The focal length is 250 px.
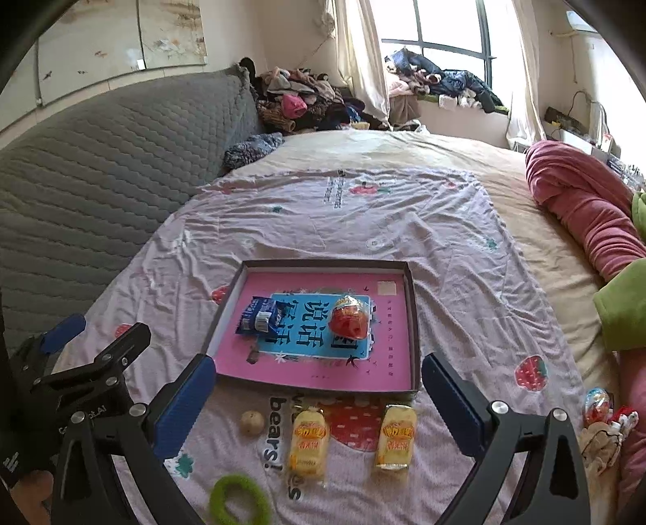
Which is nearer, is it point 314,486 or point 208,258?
point 314,486

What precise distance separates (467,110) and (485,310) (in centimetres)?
264.5

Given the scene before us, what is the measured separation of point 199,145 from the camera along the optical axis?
37.26 inches

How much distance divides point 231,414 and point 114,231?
0.672 meters

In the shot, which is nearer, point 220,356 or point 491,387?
point 491,387

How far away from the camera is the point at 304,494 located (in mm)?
183

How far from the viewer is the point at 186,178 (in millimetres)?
886

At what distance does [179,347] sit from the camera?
35.9 centimetres

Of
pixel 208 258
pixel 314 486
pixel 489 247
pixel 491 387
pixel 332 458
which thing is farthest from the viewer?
pixel 208 258

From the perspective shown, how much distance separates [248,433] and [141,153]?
0.923 m

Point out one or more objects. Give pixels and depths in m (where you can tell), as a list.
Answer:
- grey quilted headboard (99,182)
- walnut (252,422): 0.251 m
- blue snack packet (259,315): 0.364 m
- red egg-shaped toy (350,320): 0.314 m
- shallow box tray (413,324): 0.336 m
- green ring (239,503)

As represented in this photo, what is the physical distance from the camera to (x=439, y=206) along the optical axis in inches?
22.72

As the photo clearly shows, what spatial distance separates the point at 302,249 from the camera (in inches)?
19.99

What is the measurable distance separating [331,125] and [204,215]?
130.0cm

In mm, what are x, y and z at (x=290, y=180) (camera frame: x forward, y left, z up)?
(783, 104, 269)

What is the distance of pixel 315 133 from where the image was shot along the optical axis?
1.425 metres

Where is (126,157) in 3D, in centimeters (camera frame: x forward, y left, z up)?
(59.4, 66.0, 37.7)

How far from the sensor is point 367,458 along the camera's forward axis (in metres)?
0.214
